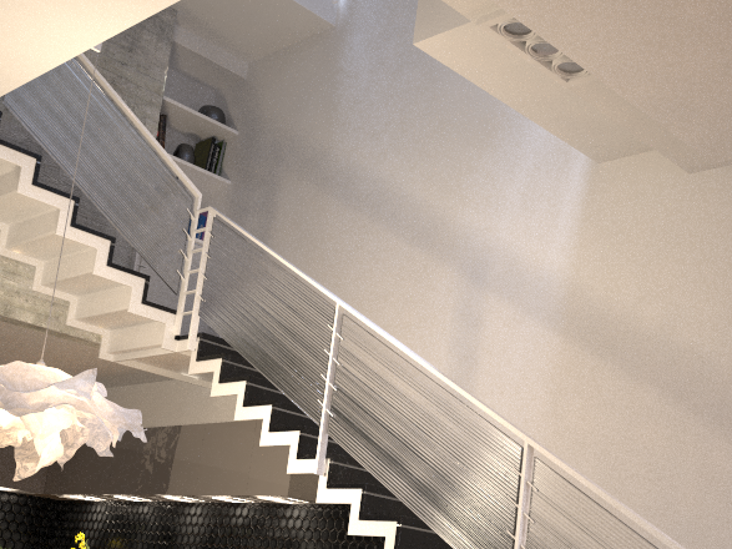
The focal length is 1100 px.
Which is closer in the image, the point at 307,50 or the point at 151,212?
the point at 151,212

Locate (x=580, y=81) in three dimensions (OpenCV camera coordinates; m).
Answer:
(0.99, -0.88, 5.17)

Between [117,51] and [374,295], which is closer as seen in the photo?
[374,295]

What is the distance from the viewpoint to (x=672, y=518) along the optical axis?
5.44 metres

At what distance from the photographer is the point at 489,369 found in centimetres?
666

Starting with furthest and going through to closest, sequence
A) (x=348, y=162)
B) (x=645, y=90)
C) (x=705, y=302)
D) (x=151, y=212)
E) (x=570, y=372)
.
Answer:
(x=348, y=162), (x=151, y=212), (x=570, y=372), (x=705, y=302), (x=645, y=90)

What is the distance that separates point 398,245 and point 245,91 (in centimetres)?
272

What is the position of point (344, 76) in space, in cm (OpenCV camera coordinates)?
(-15, -149, 864)

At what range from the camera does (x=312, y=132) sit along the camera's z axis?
8.74 m

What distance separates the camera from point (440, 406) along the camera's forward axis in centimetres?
554

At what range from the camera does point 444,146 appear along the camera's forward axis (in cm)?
757

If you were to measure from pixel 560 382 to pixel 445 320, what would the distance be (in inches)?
42.2

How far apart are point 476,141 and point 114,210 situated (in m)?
2.40

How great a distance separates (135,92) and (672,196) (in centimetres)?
441

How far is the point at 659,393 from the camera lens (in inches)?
226

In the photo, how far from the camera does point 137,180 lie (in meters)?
7.52

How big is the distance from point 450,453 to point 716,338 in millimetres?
1499

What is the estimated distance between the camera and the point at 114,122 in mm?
7460

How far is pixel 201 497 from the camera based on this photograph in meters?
7.91

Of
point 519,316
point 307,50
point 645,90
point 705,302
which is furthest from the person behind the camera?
point 307,50

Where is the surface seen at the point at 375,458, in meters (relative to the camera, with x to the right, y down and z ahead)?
(0.05, 0.97, 5.77)

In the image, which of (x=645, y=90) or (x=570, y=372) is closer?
(x=645, y=90)

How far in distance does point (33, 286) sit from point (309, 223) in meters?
2.03
